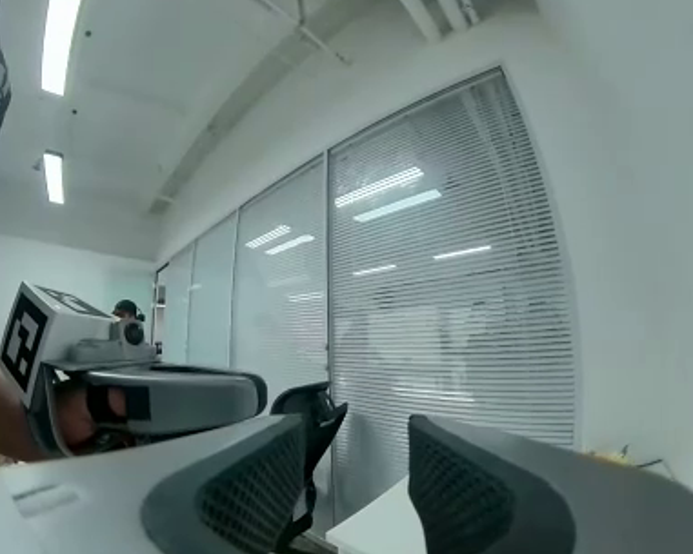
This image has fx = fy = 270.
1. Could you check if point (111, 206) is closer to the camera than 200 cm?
No
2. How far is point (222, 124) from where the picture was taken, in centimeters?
Close to 293.8 cm.
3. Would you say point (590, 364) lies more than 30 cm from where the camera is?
Yes
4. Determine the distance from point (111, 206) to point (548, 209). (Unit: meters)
Somewhere around 5.861 m.
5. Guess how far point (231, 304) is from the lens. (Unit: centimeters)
About 230.0 cm from the camera.
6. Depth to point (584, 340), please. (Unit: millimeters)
Looks like 729 mm.
